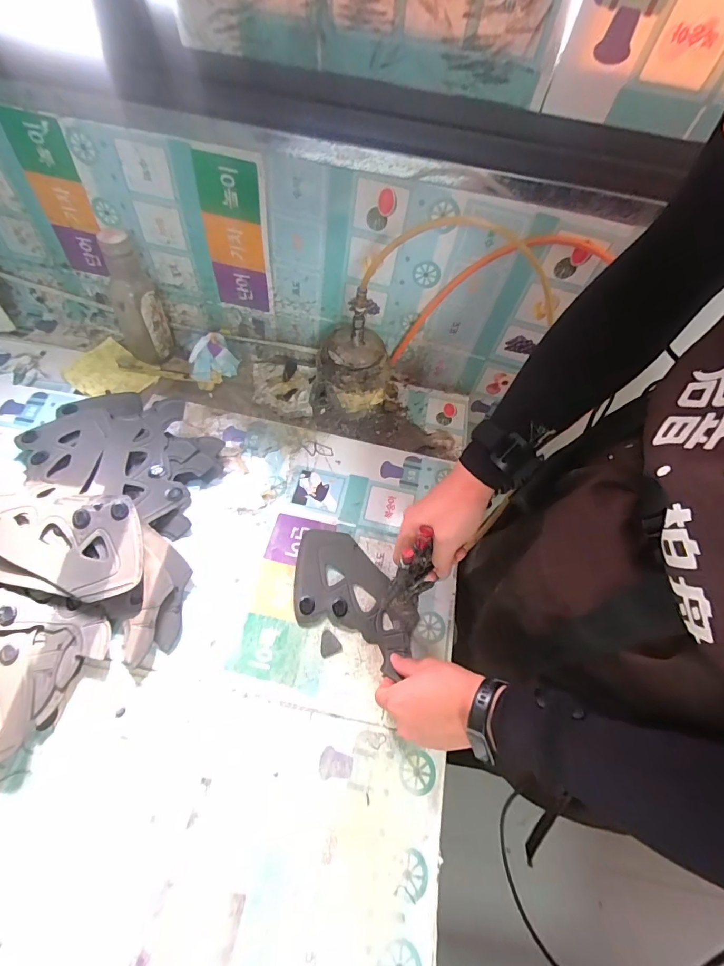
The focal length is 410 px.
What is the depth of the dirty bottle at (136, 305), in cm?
66.3
